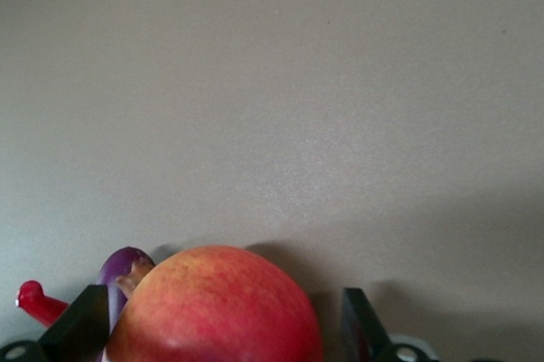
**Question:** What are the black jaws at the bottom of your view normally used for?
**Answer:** They are used for gripping and picking up objects.

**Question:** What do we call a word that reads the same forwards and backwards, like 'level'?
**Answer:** It is called a palindrome.

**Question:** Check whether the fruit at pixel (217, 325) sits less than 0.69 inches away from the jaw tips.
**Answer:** No

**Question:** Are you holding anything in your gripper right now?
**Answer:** Nothing looks firmly held, though a large round red and yellow object sits between your open fingers.

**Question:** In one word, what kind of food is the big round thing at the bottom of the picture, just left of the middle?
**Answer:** Fruit

